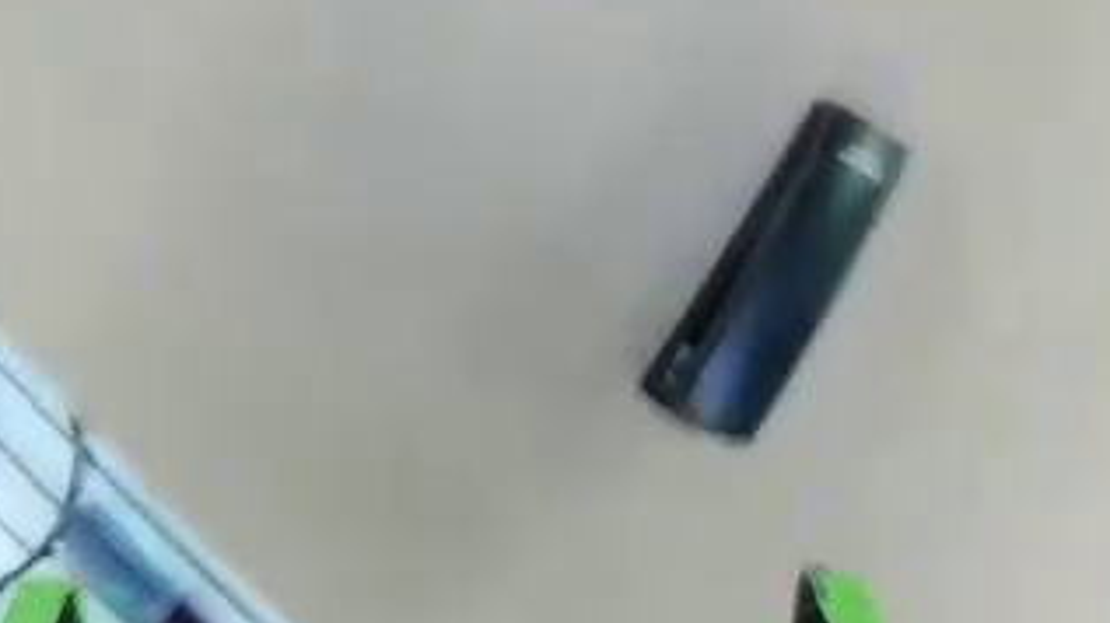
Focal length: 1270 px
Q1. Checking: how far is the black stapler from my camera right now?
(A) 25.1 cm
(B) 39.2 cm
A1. B

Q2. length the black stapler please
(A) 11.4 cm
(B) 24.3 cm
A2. A

